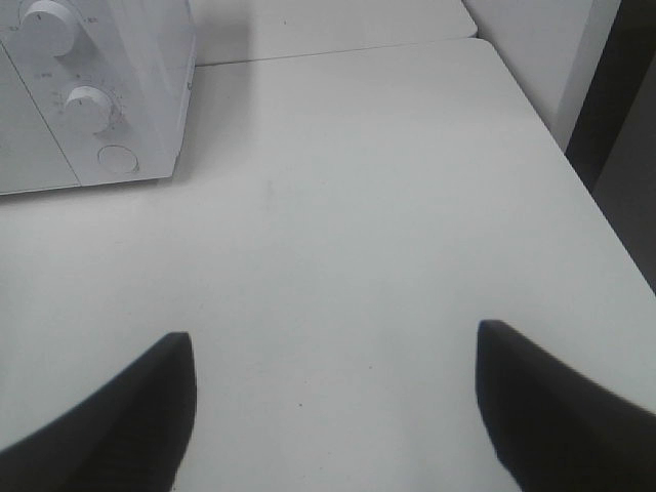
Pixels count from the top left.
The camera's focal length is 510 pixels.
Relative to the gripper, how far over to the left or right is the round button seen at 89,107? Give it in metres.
0.202 m to the left
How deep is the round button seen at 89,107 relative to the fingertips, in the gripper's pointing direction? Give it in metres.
Roughly 0.360 m
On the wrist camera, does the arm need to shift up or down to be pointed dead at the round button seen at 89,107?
Up
